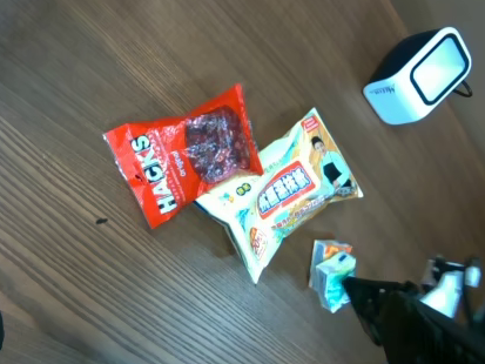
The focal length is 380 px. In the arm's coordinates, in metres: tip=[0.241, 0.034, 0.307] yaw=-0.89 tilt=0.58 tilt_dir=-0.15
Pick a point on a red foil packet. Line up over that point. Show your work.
Red foil packet: at (182, 153)
Going straight down, the gripper lands at: (51, 188)
Error right in the picture ≈ 0.130 m
Error up in the picture ≈ 0.036 m
Picture right, in the arm's axes = (cos(yaw), sin(yaw)) = (cos(-0.89), sin(-0.89)) = (0.629, -0.777)
Picture up, in the arm's axes = (-sin(yaw), cos(yaw)) = (0.777, 0.629)
Move = error right · picture right + error up · picture up = 0.130 · (0.629, -0.777) + 0.036 · (0.777, 0.629) = (0.110, -0.078) m
Goal = tip + move = (0.241, 0.034) + (0.110, -0.078) = (0.351, -0.044) m
Distance to move = √(0.110² + (-0.078)²) = 0.135 m
Already lined up (within 0.02 m)? 0.135 ≥ 0.02, so no
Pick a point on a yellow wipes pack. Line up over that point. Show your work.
Yellow wipes pack: at (263, 204)
Going straight down, the gripper lands at: (51, 188)
Error right in the picture ≈ 0.246 m
Error up in the picture ≈ -0.027 m
Picture right, in the arm's axes = (cos(yaw), sin(yaw)) = (cos(-0.89), sin(-0.89)) = (0.629, -0.777)
Picture up, in the arm's axes = (-sin(yaw), cos(yaw)) = (0.777, 0.629)
Move = error right · picture right + error up · picture up = 0.246 · (0.629, -0.777) + (-0.027) · (0.777, 0.629) = (0.134, -0.208) m
Goal = tip + move = (0.241, 0.034) + (0.134, -0.208) = (0.375, -0.174) m
Distance to move = √(0.134² + (-0.208)²) = 0.247 m
Already lined up (within 0.02 m)? 0.247 ≥ 0.02, so no
